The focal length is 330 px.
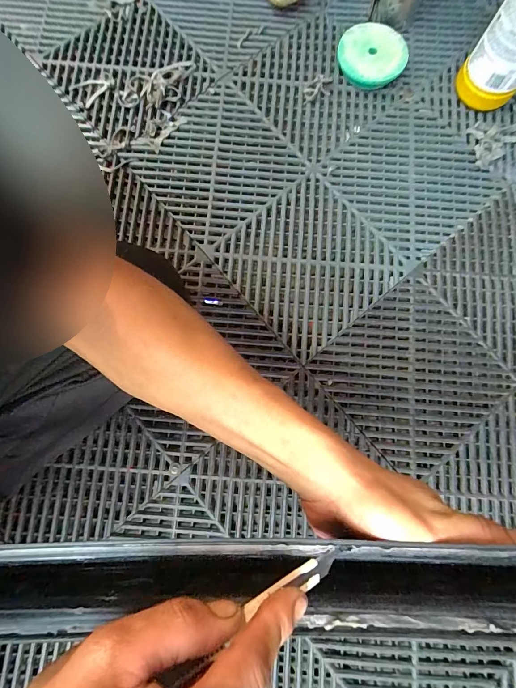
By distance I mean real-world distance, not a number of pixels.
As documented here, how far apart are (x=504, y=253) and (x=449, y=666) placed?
504mm

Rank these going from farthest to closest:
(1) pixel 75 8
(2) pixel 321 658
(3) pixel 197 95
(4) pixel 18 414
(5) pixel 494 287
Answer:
(1) pixel 75 8, (3) pixel 197 95, (5) pixel 494 287, (2) pixel 321 658, (4) pixel 18 414

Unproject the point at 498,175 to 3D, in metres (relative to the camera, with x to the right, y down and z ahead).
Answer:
(0.342, -0.240, 0.476)

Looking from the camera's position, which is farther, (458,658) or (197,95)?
(197,95)

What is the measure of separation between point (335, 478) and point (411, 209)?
40.7 centimetres

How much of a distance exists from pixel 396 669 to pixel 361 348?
0.358 metres

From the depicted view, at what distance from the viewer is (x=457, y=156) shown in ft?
1.564

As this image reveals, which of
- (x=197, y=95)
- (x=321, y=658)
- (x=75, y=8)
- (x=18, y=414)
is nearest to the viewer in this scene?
(x=18, y=414)

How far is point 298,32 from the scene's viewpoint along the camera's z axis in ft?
1.706

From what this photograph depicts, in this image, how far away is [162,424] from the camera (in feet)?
1.363

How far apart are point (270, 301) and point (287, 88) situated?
1.109 feet

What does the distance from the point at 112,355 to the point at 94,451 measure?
0.235 meters

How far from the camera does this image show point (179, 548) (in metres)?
0.194

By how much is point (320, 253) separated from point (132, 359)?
31.0cm

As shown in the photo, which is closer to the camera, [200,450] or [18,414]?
[18,414]

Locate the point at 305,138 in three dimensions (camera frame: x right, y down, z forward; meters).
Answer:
(0.069, -0.300, 0.487)

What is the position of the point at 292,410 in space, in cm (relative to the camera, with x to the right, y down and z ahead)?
(2.4, 4.5, 22.8)

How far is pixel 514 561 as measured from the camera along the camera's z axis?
0.614ft

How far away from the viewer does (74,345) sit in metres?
0.245

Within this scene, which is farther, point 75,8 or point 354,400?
point 75,8

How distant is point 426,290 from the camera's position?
1.454 ft

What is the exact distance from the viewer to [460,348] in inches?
17.09

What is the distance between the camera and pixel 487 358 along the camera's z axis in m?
0.433
